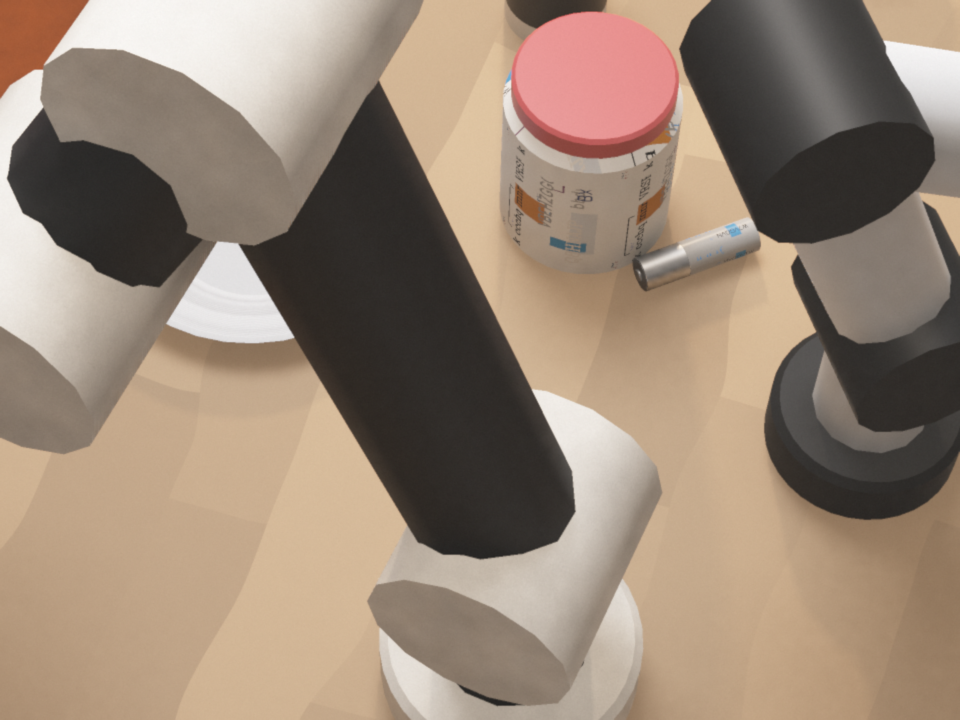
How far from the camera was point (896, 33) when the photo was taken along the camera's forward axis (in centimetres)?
127.4

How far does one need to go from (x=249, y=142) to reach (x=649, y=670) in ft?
1.48

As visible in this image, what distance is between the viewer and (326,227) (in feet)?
2.53

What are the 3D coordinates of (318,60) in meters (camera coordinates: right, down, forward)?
(-0.050, -0.093, 0.717)

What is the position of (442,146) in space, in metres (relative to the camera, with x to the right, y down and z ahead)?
(-0.020, -0.114, 1.230)

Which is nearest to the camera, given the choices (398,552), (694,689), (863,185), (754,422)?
(863,185)

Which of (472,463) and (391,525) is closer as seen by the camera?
(472,463)

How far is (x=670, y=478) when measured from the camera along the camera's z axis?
1.13 meters

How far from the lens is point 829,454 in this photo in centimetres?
109.6

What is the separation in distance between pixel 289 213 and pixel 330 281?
66mm

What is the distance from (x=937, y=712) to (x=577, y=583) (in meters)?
0.23

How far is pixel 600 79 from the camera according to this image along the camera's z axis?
1.11m

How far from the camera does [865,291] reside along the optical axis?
95.9 cm

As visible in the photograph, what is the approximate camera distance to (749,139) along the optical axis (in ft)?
2.77

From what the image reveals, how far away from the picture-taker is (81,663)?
3.520ft

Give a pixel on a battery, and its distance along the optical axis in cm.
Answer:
(696, 254), 117.6 cm

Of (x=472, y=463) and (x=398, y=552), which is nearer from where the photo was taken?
(x=472, y=463)

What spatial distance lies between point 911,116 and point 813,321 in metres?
0.23
